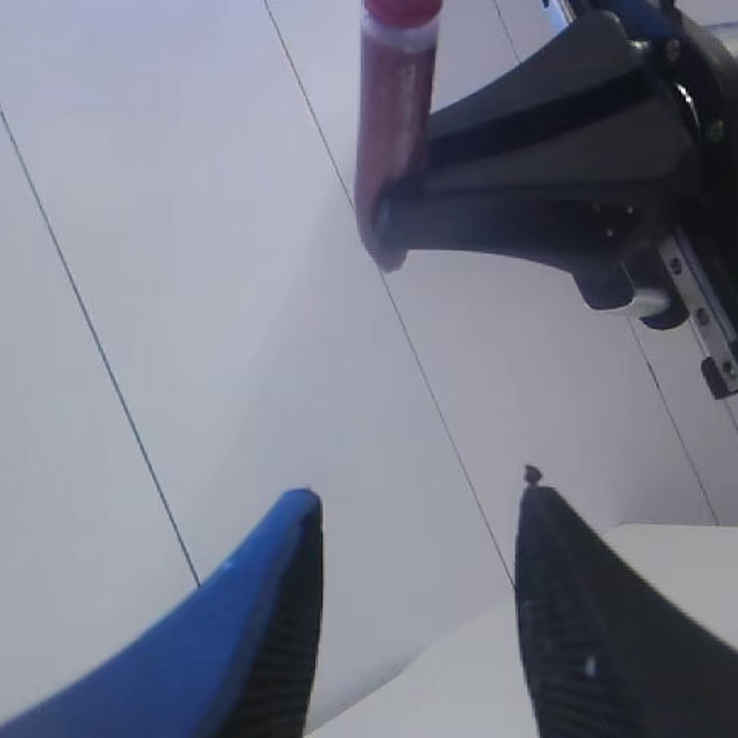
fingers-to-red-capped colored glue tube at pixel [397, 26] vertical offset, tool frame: up by 8 cm
